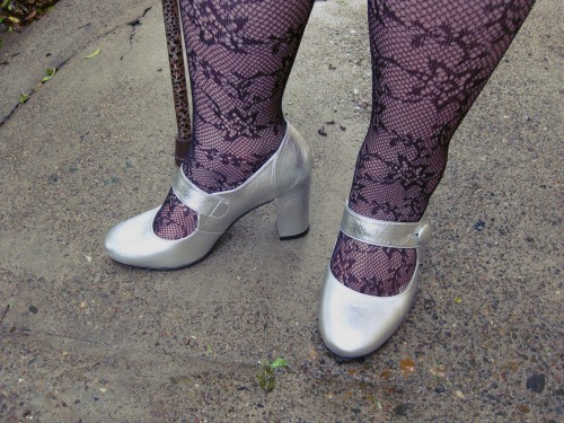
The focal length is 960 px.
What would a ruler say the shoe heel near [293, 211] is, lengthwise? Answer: 2.7 inches.
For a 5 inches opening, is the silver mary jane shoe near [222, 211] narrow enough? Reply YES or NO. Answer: YES.
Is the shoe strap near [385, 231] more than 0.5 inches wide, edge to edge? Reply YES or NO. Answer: YES.
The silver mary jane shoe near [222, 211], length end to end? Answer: 9.0 inches.
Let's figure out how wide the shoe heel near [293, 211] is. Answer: 1.4 inches.
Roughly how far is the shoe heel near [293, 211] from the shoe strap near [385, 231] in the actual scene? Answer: 4.9 inches.
